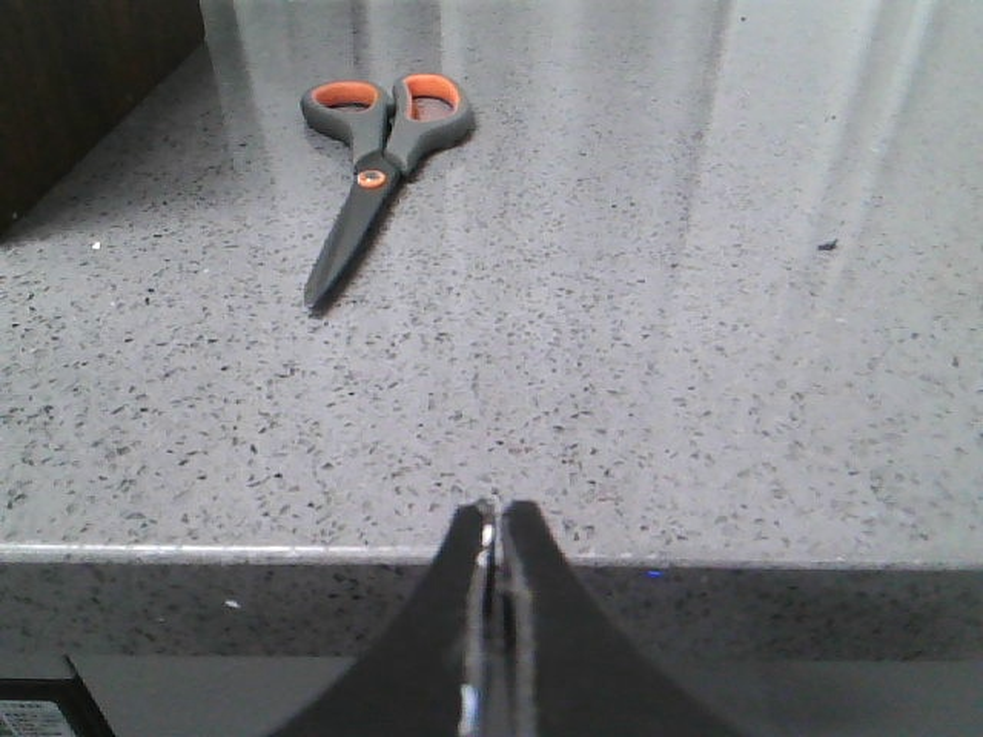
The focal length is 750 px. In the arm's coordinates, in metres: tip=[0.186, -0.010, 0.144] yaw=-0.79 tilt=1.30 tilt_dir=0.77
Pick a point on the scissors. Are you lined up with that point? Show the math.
Scissors: pixel (390, 134)
Going straight down, the gripper lands at: (502, 687)
Gap right in the picture ≈ -0.041 m
Gap up in the picture ≈ 0.244 m
Picture right, in the arm's axes = (cos(yaw), sin(yaw)) = (cos(-0.79), sin(-0.79)) = (0.704, -0.710)
Picture up, in the arm's axes = (-sin(yaw), cos(yaw)) = (0.710, 0.704)
Move = gap right * picture right + gap up * picture up = -0.041 * (0.704, -0.710) + 0.244 * (0.710, 0.704) = (0.144, 0.201) m
New position = tip + move = (0.186, -0.010) + (0.144, 0.201) = (0.330, 0.191) m
Length of the move = sqrt(0.144^2 + 0.201^2) = 0.247 m
Lined up (within 0.02 m)? 0.247 >= 0.02, so no
